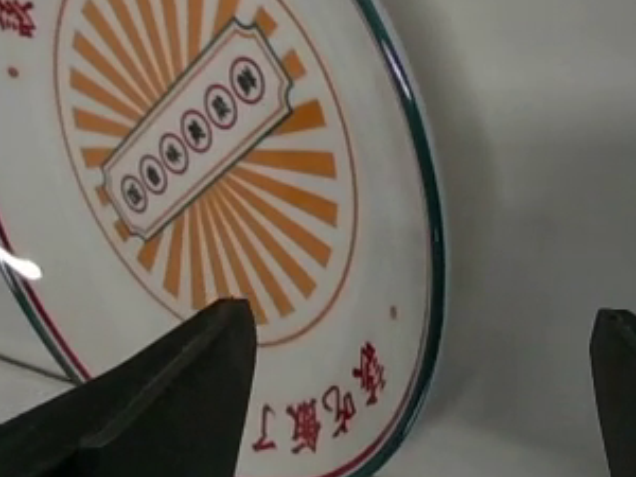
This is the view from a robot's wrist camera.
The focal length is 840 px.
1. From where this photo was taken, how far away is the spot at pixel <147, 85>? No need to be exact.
Around 0.25 m
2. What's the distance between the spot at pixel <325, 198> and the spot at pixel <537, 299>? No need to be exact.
Around 0.06 m
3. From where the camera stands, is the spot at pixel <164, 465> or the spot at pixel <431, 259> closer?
The spot at pixel <164, 465>
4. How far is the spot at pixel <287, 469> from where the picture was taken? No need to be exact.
Around 0.25 m
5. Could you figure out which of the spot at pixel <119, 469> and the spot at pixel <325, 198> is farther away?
The spot at pixel <325, 198>
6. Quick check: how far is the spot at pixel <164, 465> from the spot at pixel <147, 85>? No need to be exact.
Around 0.16 m
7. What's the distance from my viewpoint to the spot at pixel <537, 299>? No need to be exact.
Around 0.19 m
